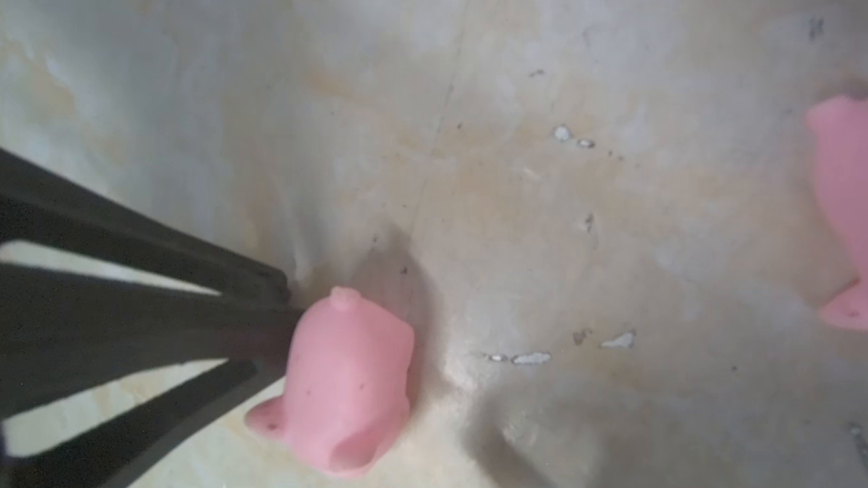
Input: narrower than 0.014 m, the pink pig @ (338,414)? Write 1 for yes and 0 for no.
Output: 0
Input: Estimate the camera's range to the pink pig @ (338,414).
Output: 0.100 m.
